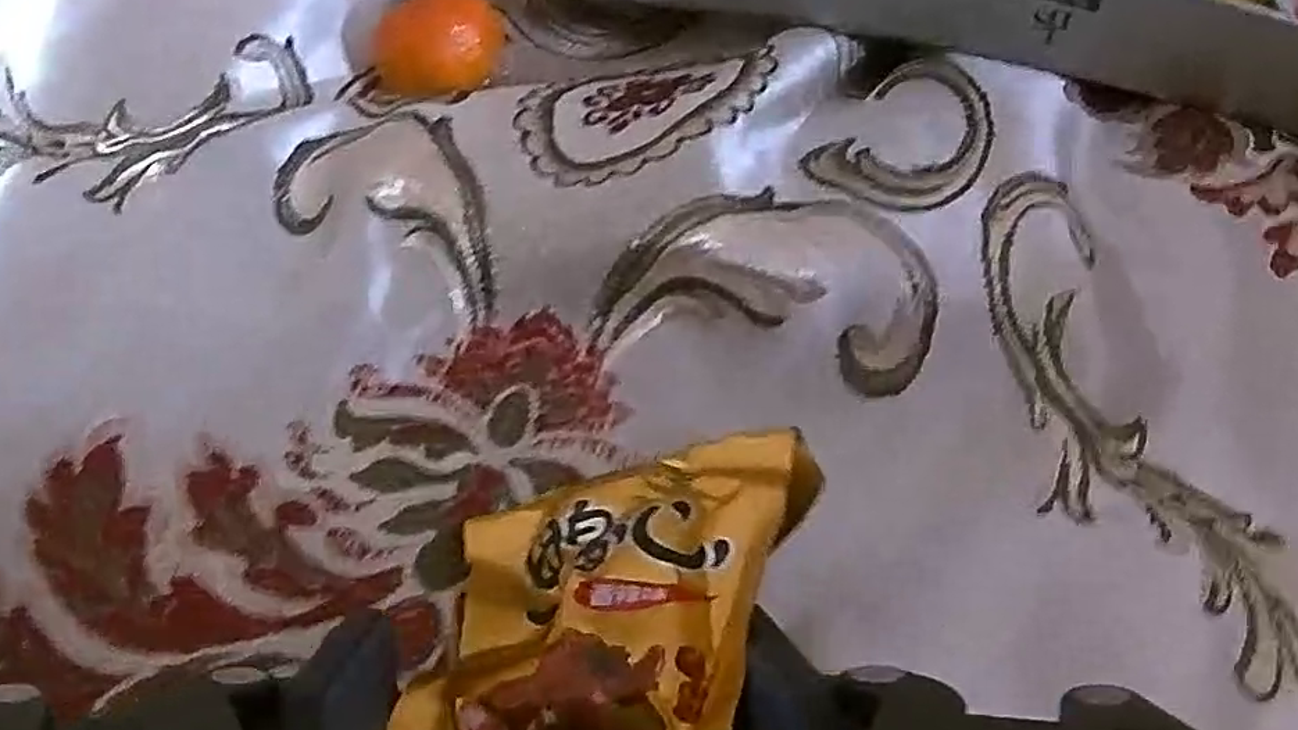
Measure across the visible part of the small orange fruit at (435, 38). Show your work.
True span ~ 3.7 cm
Endpoints: (374, 46), (504, 30)
Apparent span = sqrt((504 - 374)**2 + (46 - 30)**2) = 131 px
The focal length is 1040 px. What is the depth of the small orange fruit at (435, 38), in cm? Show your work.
Distance = focal length * true span / apparent span = 1040 * 3.7 / 131 = 29.4 cm
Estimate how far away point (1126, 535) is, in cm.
18.1
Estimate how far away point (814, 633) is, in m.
0.17
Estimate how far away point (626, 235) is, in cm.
21.5
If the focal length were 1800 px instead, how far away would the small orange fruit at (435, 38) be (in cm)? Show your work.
Distance = focal length * true span / apparent span = 1800 * 3.7 / 131 = 50.8 cm
